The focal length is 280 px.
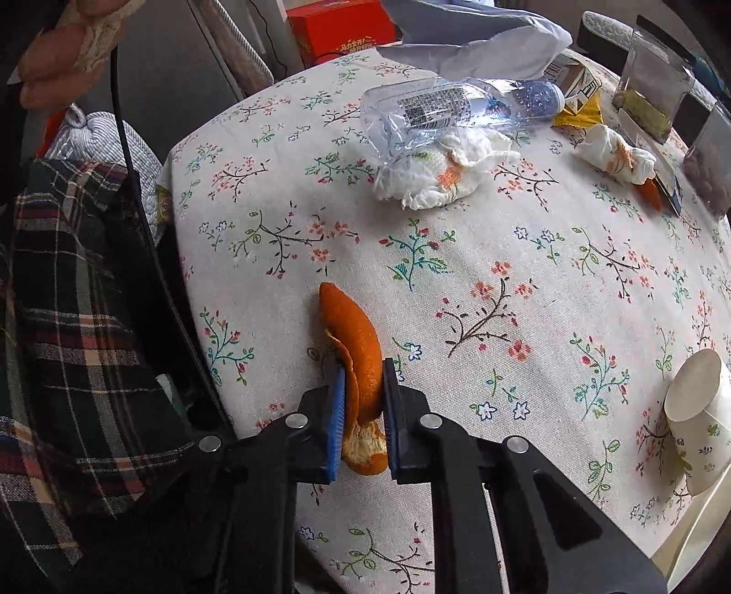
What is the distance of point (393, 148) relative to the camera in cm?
14.7

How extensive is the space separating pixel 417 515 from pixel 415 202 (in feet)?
0.53

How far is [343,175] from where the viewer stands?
18.5 centimetres

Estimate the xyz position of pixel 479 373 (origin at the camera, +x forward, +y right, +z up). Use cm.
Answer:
(12.9, 5.6, -3.7)

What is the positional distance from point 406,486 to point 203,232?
8.64 inches

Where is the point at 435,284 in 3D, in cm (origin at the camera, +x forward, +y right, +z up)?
(14.8, 3.7, 0.8)

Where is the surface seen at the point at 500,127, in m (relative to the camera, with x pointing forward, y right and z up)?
(0.149, 0.091, 0.115)

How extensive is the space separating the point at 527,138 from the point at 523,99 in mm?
45

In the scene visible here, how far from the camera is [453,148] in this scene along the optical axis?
0.14m

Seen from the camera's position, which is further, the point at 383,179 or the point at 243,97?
the point at 243,97

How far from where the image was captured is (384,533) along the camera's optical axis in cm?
10.7

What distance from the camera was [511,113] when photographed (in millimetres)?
143

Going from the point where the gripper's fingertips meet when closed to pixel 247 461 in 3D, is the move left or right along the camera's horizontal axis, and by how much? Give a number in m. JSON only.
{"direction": "left", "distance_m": 0.034}

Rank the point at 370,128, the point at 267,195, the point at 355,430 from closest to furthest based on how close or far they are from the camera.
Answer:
the point at 355,430 < the point at 370,128 < the point at 267,195

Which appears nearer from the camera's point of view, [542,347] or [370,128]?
[542,347]

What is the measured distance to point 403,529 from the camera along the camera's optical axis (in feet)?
0.35

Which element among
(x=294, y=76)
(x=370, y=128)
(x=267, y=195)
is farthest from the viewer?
(x=294, y=76)

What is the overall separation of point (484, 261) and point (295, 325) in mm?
112

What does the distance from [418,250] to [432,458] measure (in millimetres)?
115

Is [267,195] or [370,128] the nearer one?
[370,128]

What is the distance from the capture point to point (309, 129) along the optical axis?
8.41 inches

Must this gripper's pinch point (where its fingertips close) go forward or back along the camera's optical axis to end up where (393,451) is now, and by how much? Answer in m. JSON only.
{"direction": "back", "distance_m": 0.057}

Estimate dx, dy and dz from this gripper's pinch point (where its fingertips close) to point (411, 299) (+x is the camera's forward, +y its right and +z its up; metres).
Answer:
(0.019, 0.023, 0.036)

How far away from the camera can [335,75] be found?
0.25m

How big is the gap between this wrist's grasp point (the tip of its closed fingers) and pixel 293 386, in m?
0.04

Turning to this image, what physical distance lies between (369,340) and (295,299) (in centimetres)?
6.0

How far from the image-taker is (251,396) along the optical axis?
0.14 m
